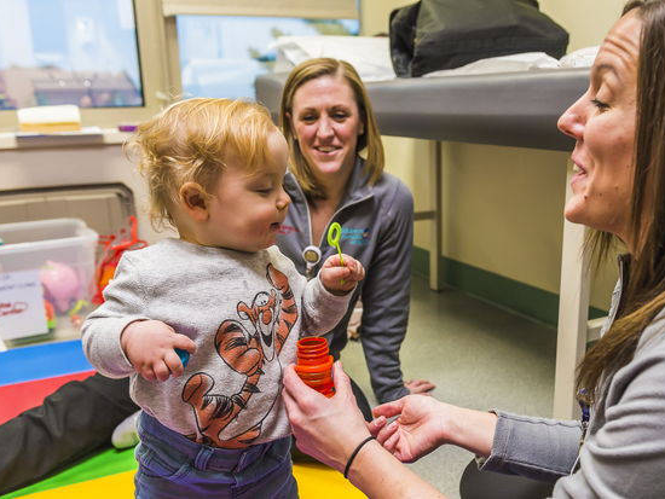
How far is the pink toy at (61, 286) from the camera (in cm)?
197.8
